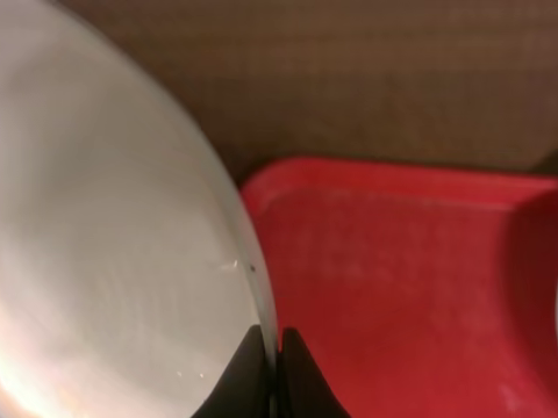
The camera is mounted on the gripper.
Which is at a greater distance from the camera, pixel column 107, row 322 or pixel column 206, row 37?
=> pixel column 206, row 37
Taking depth into account, what's the distance between pixel column 14, row 250 and pixel column 72, row 261? (in inches)
=> 0.9
Depth of pixel column 428, row 83 from the viewer? (in inches)
=> 11.1
Say the depth of pixel column 228, row 370. (in inches)
=> 2.7
